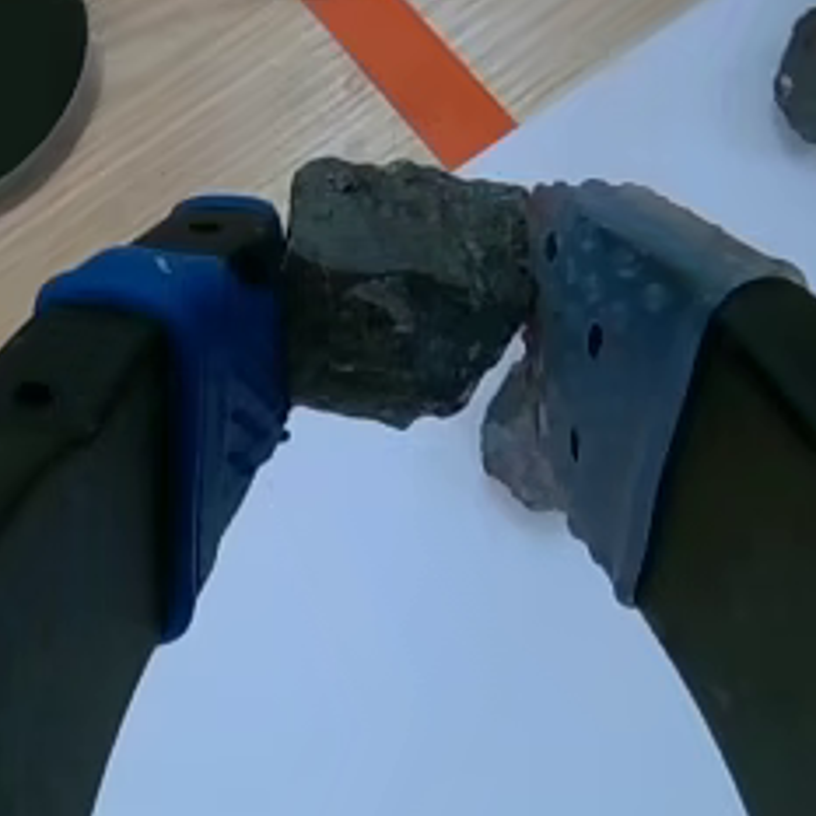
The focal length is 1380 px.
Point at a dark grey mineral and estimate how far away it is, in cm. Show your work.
Position in the image: (408, 288)
Edges: (398, 425), (418, 167)
Size in pixels = √((418 - 398)² + (425 - 167)²) = 259 px
Actual size ≈ 2.8 cm
Distance from the camera = focal length · actual size / size in pixels = 1380 · 2.8 / 259 = 14.9 cm
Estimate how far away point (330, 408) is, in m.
0.149
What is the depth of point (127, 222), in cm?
32.2
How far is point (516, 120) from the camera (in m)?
0.320
